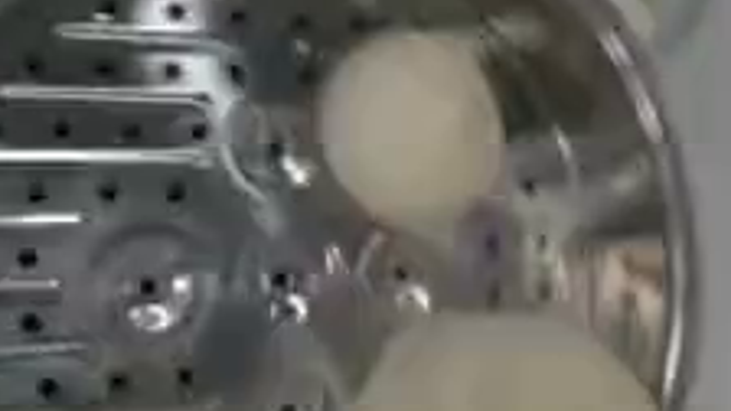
In reality, the round white bun is 7 centimeters wide.
The segment joining the round white bun at (409, 125) and the perforated tray at (109, 295) has a length of 13 centimeters.
From the viewpoint of this photo, the round white bun is 36 centimeters away.
